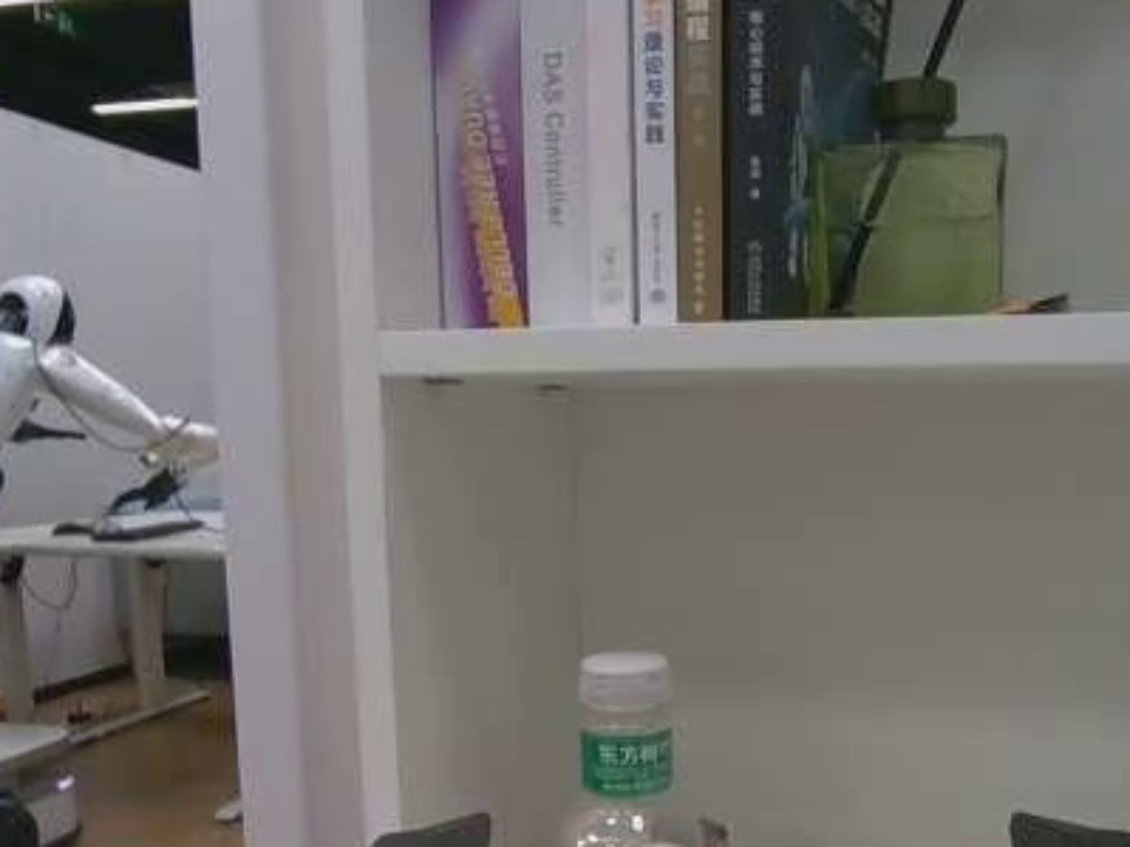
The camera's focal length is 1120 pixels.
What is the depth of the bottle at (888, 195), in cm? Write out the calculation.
Actual span ≈ 8.4 cm
Edge pixels: (818, 194), (1002, 199)
Span in pixels = sqrt((1002 - 818)^2 + (199 - 194)^2) = 184 px
Distance = focal length * actual span / span in pixels = 1120 * 8.4 / 184 = 51.1 cm
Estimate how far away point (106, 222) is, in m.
4.467
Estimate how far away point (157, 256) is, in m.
4.710
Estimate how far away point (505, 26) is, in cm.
49.4
